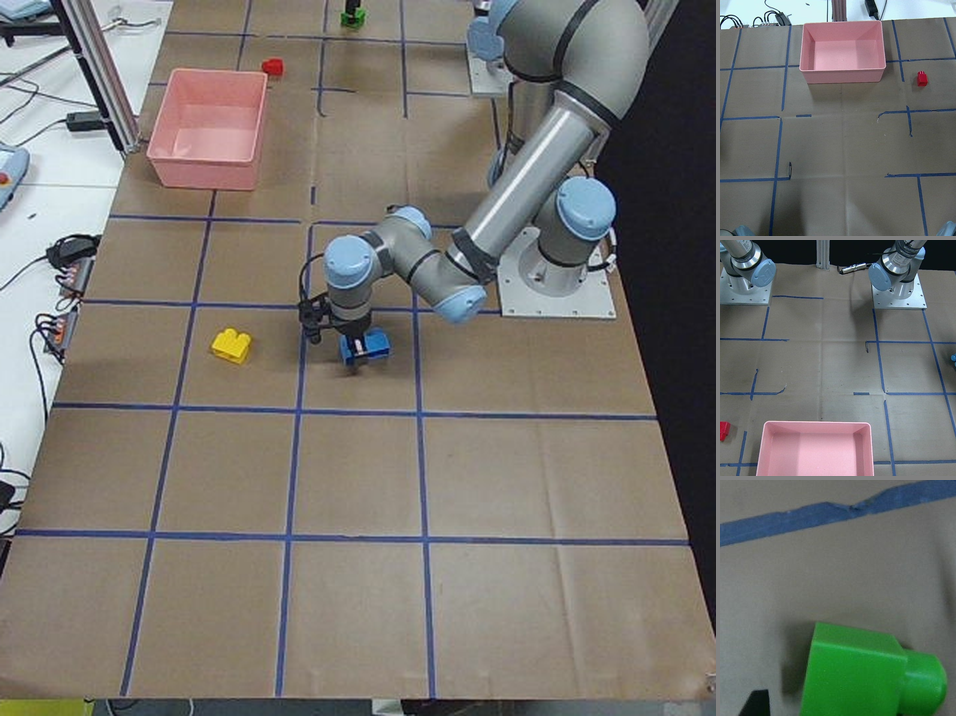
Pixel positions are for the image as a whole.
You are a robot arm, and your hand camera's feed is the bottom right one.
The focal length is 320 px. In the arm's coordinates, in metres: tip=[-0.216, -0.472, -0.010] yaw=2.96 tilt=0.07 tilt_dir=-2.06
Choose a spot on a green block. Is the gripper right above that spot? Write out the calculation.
Green block: at (861, 691)
Where the gripper would land: (865, 695)
Offset right in the image ~ -0.004 m
Offset up in the image ~ 0.018 m
Image right, in the arm's axes = (cos(yaw), sin(yaw)) = (cos(2.96), sin(2.96)) = (-0.984, 0.181)
Image up, in the arm's axes = (-sin(yaw), cos(yaw)) = (-0.181, -0.984)
Move = offset right * image right + offset up * image up = -0.004 * (-0.984, 0.181) + 0.018 * (-0.181, -0.984) = (0.001, -0.018) m
Goal = tip + move = (-0.216, -0.472) + (0.001, -0.018) = (-0.215, -0.490) m
Length of the move = sqrt(0.001**2 + (-0.018)**2) = 0.018 m
Lined up (within 0.02 m)? 0.018 < 0.02, so yes
